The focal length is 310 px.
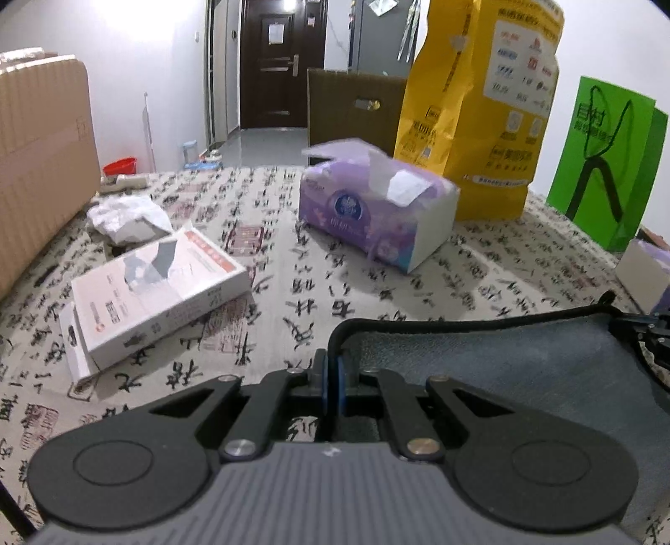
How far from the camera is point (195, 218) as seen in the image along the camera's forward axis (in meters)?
0.330

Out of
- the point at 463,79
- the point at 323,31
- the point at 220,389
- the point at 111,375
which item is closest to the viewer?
the point at 220,389

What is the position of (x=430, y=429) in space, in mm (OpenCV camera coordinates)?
(22, 35, 64)

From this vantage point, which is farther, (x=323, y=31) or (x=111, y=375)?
(x=323, y=31)

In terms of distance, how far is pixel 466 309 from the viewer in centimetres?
23.5

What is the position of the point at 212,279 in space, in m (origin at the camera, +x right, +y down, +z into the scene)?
(-0.086, 0.000, 0.212)

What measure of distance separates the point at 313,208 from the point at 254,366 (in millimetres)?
175

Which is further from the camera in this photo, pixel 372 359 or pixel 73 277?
pixel 73 277

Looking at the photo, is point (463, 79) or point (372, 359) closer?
point (372, 359)

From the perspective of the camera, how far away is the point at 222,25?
105.07 inches

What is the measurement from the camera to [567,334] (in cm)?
20.2

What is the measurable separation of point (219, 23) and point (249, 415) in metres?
4.204

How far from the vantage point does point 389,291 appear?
0.813 feet

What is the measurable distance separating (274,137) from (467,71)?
12.650 feet

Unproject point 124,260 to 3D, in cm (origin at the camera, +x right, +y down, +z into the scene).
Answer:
(-17.5, -1.6, 22.0)

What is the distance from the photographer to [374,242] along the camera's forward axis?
0.878ft

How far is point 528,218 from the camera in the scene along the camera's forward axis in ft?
1.331

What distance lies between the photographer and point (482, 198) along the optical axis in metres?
0.338

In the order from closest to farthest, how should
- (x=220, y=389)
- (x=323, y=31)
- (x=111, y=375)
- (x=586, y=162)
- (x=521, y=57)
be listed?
1. (x=220, y=389)
2. (x=111, y=375)
3. (x=521, y=57)
4. (x=586, y=162)
5. (x=323, y=31)

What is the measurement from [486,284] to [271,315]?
0.192 meters

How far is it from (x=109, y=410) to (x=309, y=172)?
0.261m

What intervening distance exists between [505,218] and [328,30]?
433.5cm

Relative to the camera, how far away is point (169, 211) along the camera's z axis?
0.342m
